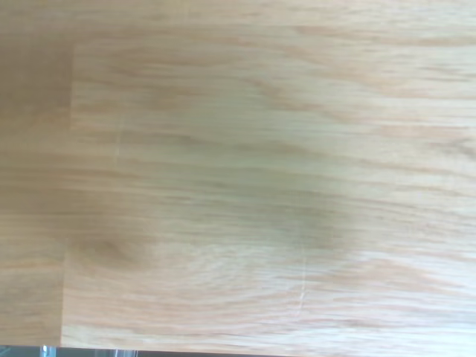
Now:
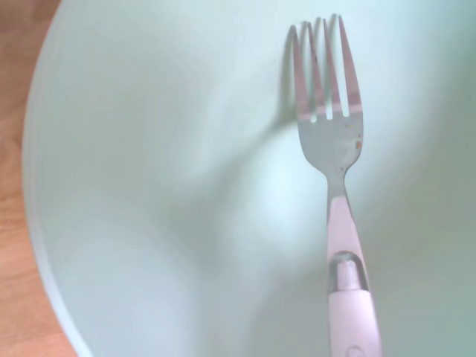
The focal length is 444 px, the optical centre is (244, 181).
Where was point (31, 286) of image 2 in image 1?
out of view
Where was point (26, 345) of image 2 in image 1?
out of view
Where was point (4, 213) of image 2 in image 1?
out of view
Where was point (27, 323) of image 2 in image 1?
out of view
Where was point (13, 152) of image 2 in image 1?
out of view
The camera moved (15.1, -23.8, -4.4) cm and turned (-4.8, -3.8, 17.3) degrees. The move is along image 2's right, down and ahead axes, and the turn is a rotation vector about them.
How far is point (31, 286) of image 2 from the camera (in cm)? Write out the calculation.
In image 1: out of view, so can't triangulate
Estimated depth: about 22.2 cm
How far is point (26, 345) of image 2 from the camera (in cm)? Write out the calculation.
In image 1: out of view, so can't triangulate
Estimated depth: about 22.5 cm
